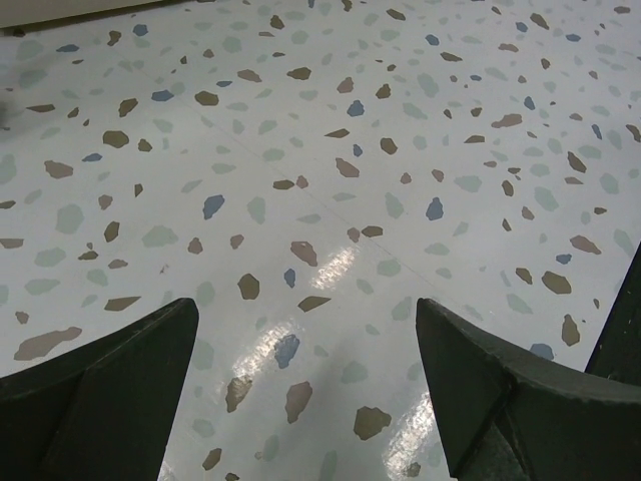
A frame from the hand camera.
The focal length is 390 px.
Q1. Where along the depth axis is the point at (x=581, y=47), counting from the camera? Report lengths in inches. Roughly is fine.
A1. 15in.

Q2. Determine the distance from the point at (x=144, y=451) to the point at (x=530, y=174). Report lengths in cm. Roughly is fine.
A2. 29cm.

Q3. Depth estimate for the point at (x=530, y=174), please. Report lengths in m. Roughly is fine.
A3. 0.29m.

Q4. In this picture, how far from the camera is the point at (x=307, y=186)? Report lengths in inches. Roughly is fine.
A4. 10in.

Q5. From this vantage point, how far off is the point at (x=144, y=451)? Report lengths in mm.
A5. 104mm.

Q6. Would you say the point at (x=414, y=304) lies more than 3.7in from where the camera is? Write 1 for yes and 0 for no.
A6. 1

